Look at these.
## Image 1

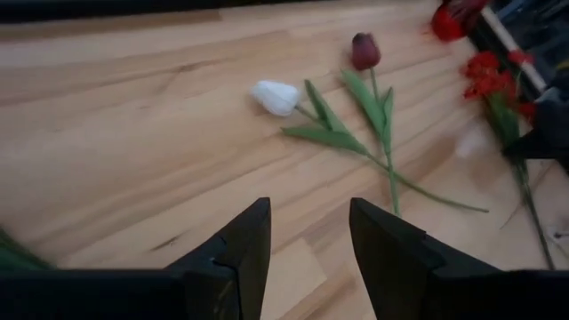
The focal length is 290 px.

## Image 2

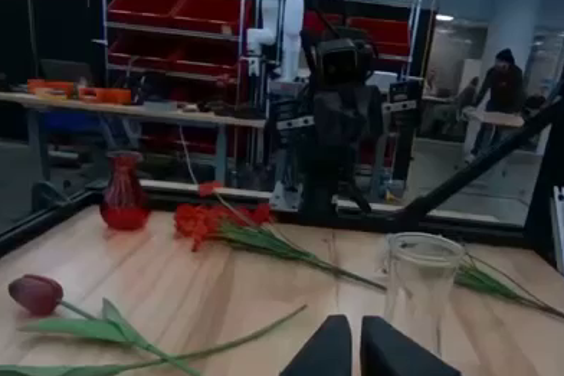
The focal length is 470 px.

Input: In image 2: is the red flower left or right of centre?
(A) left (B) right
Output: (A) left
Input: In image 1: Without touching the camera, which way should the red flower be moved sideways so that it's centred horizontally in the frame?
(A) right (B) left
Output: (B) left
